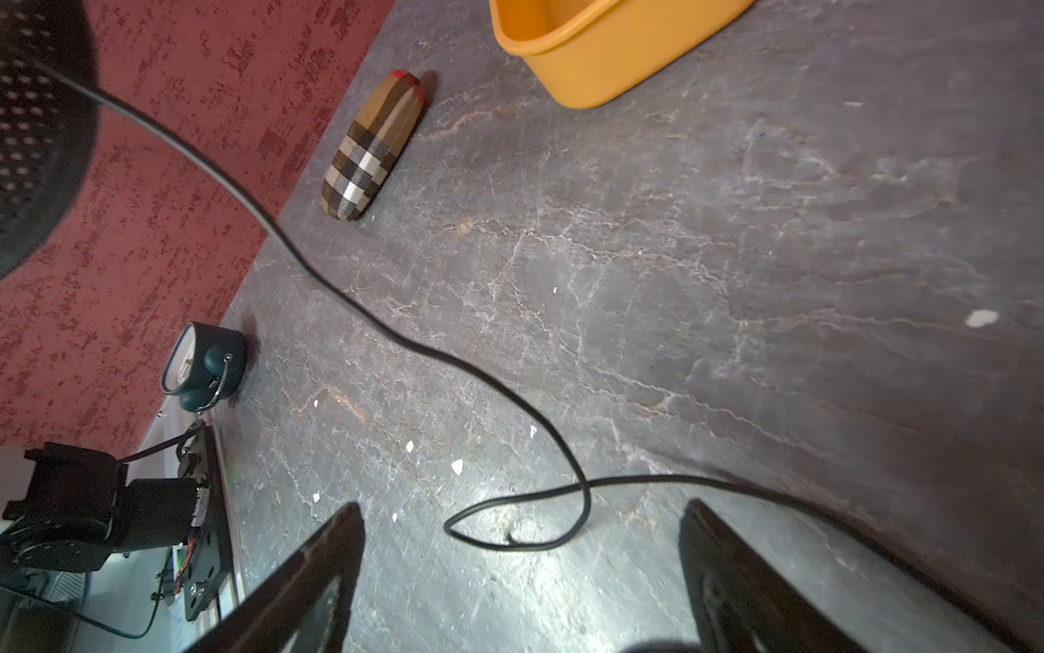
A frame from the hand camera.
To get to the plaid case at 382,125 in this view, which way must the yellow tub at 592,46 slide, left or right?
left
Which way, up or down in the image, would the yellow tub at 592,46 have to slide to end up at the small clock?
down
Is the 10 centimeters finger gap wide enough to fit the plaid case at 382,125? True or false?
true
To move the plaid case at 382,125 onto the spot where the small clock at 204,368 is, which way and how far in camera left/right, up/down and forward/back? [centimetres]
23.0 left, then 23.4 down, then 6.2 forward
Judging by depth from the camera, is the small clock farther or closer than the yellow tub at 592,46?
farther
